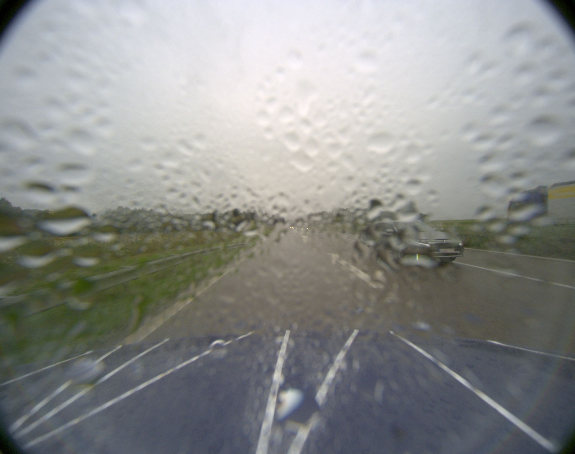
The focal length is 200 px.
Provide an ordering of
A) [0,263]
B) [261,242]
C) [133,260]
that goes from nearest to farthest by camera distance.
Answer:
1. [0,263]
2. [133,260]
3. [261,242]

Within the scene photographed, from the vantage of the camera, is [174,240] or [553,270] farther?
[174,240]

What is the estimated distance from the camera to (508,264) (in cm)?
734

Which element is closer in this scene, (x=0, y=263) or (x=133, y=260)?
(x=0, y=263)

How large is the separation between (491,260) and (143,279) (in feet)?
39.2

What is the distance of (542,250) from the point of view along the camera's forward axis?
8.31 metres

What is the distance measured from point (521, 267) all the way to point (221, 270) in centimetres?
1073

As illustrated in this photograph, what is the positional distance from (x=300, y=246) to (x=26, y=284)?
44.4 feet

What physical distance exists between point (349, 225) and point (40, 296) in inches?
1480

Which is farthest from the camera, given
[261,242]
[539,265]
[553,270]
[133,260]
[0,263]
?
[261,242]

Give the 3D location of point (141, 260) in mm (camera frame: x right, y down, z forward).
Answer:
(-8101, 1716, 11120)

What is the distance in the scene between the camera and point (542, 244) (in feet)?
27.2

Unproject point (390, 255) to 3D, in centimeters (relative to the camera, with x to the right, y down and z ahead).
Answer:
(485, 126, 963)

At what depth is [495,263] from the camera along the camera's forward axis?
744cm

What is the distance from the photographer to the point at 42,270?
8.49 m

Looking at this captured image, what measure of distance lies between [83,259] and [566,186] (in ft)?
97.6

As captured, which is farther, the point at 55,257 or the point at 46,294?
the point at 55,257

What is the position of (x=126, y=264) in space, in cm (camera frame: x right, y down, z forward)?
(-787, 170, 977)

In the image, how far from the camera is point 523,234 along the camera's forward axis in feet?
32.6

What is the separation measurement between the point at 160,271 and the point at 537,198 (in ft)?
80.1

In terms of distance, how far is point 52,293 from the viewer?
650 centimetres

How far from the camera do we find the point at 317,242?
18572 millimetres

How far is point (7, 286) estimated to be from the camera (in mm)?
6528
